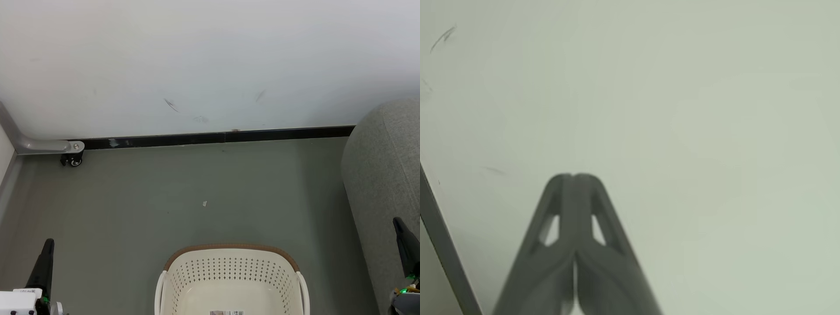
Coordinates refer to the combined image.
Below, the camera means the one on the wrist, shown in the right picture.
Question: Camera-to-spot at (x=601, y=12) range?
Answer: 65.4cm

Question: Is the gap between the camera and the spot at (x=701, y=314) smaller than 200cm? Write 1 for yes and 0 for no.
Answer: 1

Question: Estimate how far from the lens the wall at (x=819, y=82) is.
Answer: 71.4cm

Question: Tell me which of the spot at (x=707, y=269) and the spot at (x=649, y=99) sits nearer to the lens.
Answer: the spot at (x=649, y=99)

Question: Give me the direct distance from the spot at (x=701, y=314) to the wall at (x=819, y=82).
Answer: 55.2cm

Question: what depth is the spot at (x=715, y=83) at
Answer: 71.6cm

